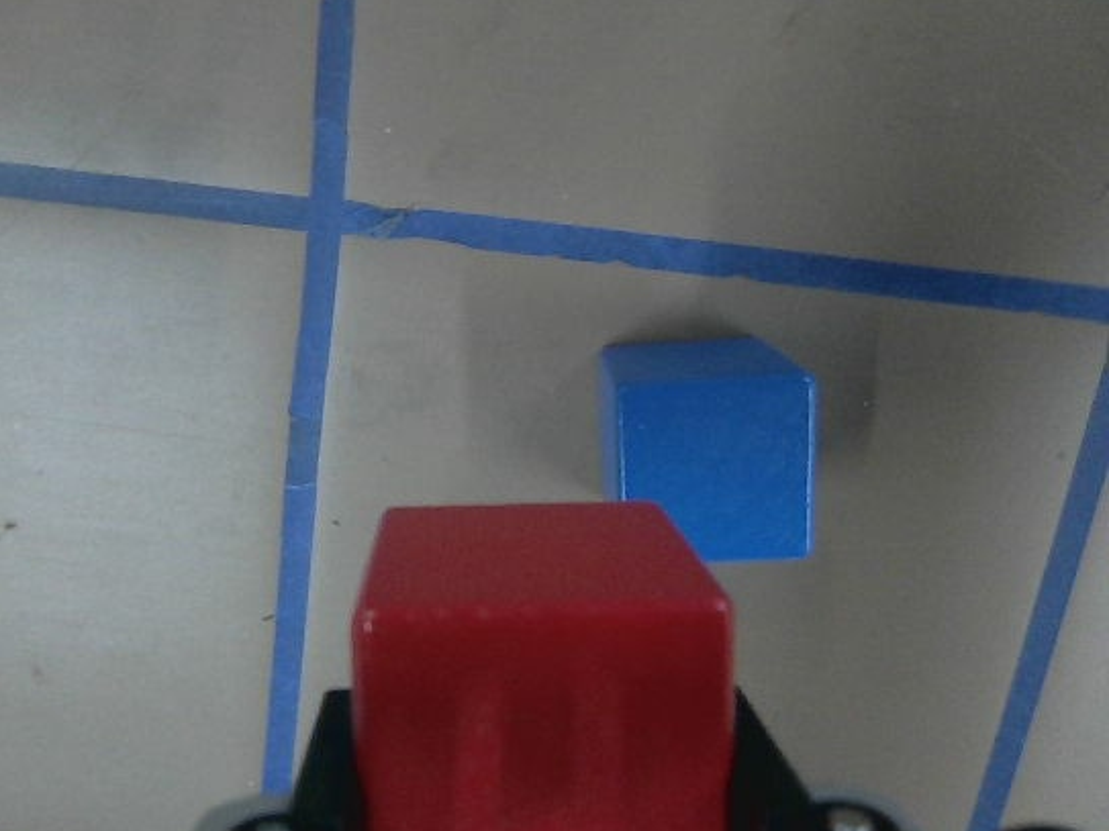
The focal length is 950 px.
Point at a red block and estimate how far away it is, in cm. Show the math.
Location: (544, 646)
Edges: (356, 694), (732, 694)
Span in the image = 732 - 356 = 376 px
Physical span ≈ 4.9 cm
Depth = focal length · physical span / span in the image = 950 · 4.9 / 376 = 12.4 cm
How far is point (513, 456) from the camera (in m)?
0.293
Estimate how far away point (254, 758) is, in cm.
32.3
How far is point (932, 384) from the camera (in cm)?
28.3
